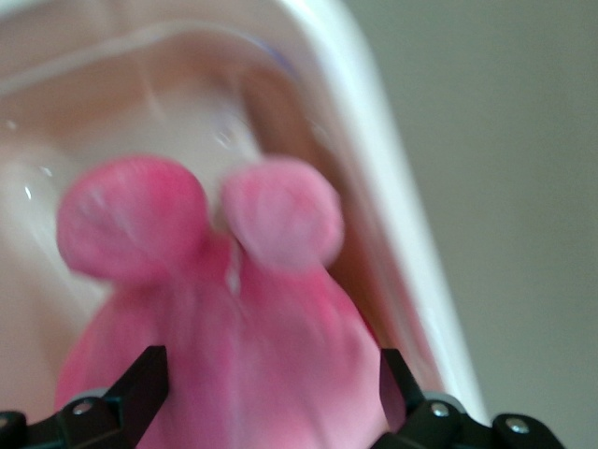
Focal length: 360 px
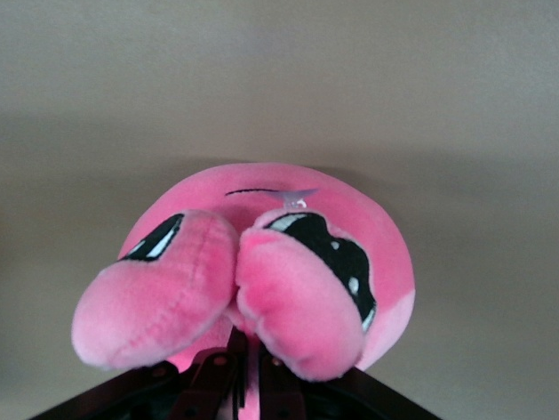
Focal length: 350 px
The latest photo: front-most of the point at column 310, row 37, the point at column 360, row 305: point at column 360, row 305
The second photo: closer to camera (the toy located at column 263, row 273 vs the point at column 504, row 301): toy located at column 263, row 273
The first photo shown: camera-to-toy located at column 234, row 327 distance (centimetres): 16.0
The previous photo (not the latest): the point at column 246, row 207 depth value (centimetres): 16.0
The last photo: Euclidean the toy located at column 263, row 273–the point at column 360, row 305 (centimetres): 3.4
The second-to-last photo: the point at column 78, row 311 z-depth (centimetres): 25.9
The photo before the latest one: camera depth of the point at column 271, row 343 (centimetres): 16.0
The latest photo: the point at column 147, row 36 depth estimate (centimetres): 23.0
